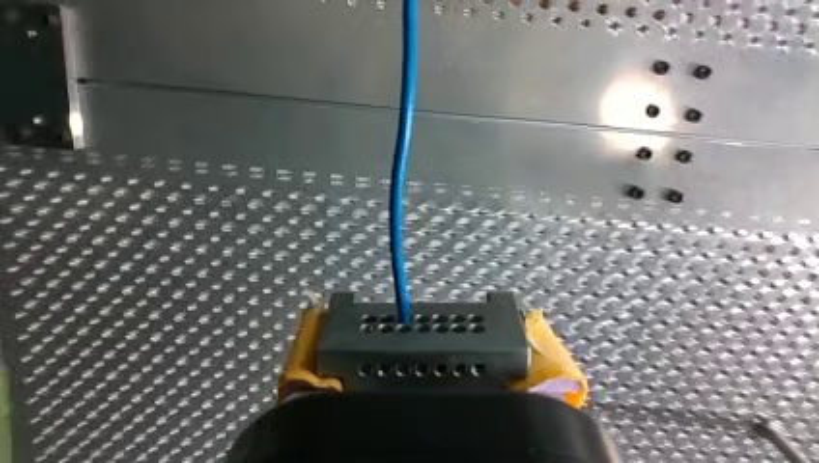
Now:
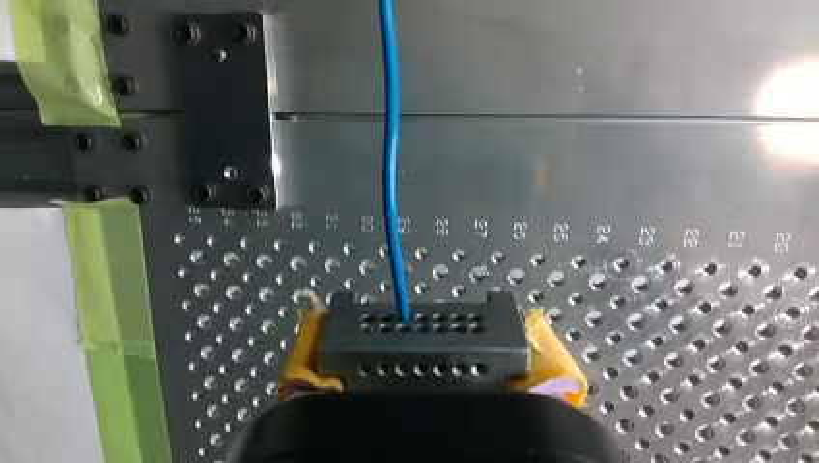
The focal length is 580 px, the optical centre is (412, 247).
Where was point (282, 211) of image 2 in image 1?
[82, 151]
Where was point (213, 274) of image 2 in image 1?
[28, 197]
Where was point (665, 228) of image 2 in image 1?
[345, 172]
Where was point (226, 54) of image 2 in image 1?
[37, 34]
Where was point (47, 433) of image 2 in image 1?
out of view
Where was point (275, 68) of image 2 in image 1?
[74, 46]
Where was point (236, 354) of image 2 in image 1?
[47, 259]
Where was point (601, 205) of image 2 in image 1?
[305, 155]
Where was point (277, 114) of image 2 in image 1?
[79, 80]
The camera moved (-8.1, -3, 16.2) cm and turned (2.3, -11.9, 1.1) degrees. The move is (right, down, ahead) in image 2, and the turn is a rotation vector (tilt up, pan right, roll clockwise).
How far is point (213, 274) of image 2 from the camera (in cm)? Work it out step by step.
In image 1: (28, 197)
Lens distortion: small
Without the rotation = (28, 197) rotated by (-2.3, 11.9, -1.1) degrees = (182, 230)
Disparity in y = 230 - 274 = -44 px
Pixels from centre = 230 - 247 = -17 px
Depth = (focal length × move down - pixels from centre × move ahead) / disparity = (580 × (-3) - (-17) × 16.2) / (-44) = (-1740 - (-275.4)) / (-44) = -1464.6 / (-44) = 33.3 cm
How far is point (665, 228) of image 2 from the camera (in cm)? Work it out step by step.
In image 1: (345, 172)
Lens distortion: small
Without the rotation = (345, 172) rotated by (-2.3, 11.9, -1.1) degrees = (465, 196)
Disparity in x = 465 - 665 = -200 px
Pixels from centre = 465 - 412 = 53 px
Depth = (focal length × move right - pixels from centre × move ahead) / disparity = (580 × (-8.1) - 53 × 16.2) / (-200) = (-4698 - 858.6) / (-200) = -5556.6 / (-200) = 27.8 cm
